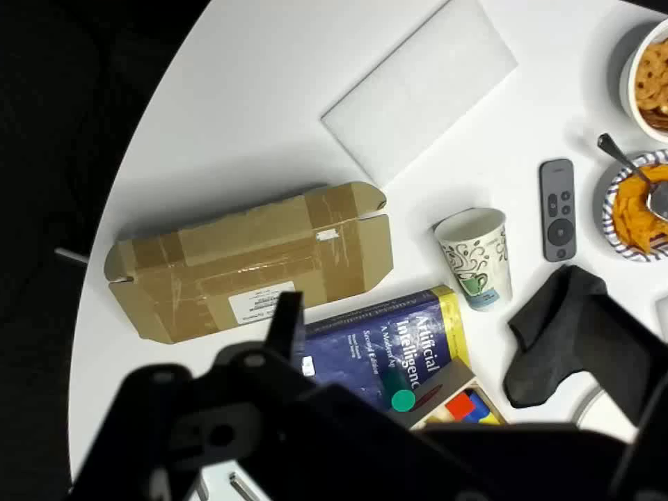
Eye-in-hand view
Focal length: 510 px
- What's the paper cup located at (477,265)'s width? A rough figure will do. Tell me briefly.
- Approximately 3 in.
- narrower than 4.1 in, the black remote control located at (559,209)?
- Yes.
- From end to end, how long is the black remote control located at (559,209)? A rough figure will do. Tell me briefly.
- Around 6 in long.
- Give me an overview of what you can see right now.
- I'm looking down at a white table with a curved edge, holding a long cardboard box, a textbook, a patterned cup, a remote, a dark cloth item and a flat white rectangular piece. Two containers of snack-like food sit at the right side, and a small open box with colourful pieces is near the book. Part of a dark gripper covers the bottom of the view.
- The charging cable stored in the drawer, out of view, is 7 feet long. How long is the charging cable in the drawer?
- 7 feet
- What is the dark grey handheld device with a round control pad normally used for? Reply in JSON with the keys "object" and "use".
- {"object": "remote control", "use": "operating a TV or media player from a distance"}
